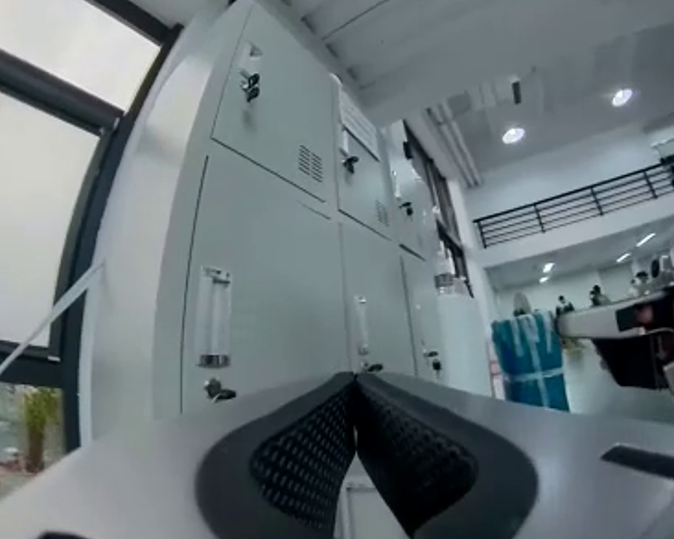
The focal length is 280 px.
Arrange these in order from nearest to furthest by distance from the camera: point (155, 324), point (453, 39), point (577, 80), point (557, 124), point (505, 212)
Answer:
point (155, 324)
point (453, 39)
point (577, 80)
point (557, 124)
point (505, 212)

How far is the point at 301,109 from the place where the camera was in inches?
20.31

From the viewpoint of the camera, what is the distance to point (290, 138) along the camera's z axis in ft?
1.536

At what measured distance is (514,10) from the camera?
3.547 feet

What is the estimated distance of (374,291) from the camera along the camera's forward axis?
0.597m

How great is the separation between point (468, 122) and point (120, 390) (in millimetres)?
5925

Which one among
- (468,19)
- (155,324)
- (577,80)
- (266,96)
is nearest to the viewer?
(155,324)

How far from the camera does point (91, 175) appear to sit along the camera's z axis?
2.323 feet

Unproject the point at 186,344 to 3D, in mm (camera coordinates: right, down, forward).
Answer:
(-151, 79, 263)

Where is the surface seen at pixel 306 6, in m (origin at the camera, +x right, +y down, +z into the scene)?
(-0.191, -1.491, 1.179)

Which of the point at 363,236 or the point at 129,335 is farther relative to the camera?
the point at 363,236

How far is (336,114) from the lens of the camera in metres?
0.641

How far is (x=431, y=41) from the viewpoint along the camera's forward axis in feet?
4.562

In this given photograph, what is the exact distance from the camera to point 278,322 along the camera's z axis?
1.214 feet

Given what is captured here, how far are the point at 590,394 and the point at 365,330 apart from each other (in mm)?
6425

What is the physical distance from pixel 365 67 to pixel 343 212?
1657 mm

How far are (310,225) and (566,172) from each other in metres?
7.208

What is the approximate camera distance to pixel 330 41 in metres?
1.417

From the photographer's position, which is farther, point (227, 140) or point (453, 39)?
point (453, 39)

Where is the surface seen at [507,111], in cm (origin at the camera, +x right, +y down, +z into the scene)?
(322.6, -294.3, 421.1)

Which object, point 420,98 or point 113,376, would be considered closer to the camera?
point 113,376

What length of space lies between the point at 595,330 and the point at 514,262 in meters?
6.592

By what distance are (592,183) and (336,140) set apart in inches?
279.88
